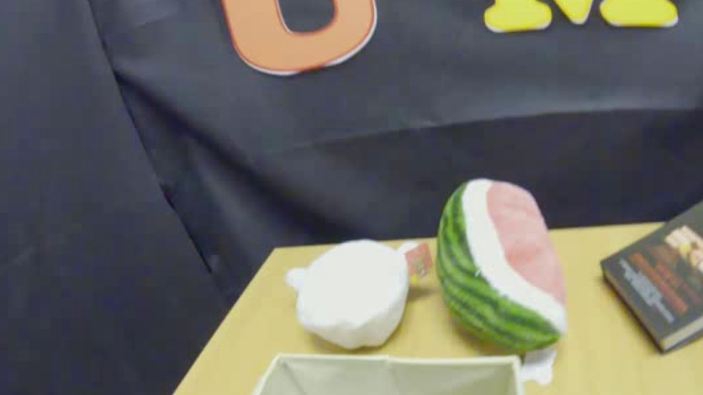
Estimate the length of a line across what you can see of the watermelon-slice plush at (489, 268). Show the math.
Actual span ≈ 13.8 cm
Edges: (440, 282), (554, 251)
Apparent span = √((554 − 440)² + (282 − 251)²) = 118 px
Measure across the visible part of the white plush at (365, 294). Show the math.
Actual span ≈ 13.5 cm
Edges: (297, 294), (406, 294)
Apparent span = 406 − 297 = 109 px
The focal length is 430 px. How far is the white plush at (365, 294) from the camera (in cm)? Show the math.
Distance from the camera = focal length × actual span / apparent span = 430 × 13.5 / 109 = 53.3 cm
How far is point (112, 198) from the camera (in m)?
0.776
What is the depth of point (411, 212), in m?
0.825
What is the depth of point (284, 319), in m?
0.638
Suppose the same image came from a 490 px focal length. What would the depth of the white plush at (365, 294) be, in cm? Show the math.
Distance from the camera = focal length × actual span / apparent span = 490 × 13.5 / 109 = 60.7 cm
